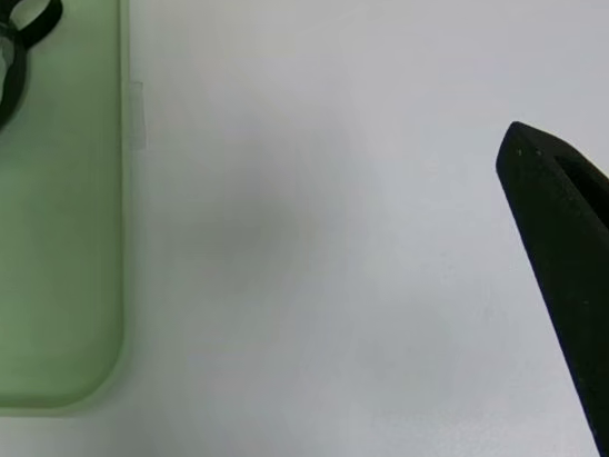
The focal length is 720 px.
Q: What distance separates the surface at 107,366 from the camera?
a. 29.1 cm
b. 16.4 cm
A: a
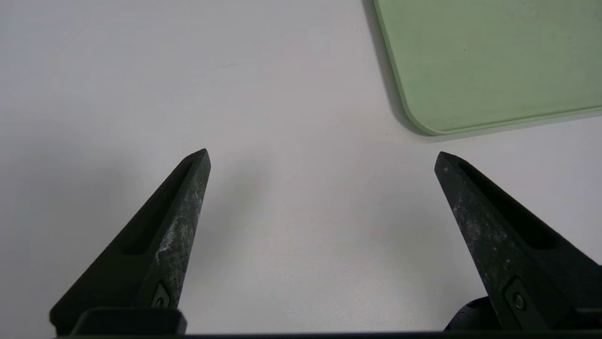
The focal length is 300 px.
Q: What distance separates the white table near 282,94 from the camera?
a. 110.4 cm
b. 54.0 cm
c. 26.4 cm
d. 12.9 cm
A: c
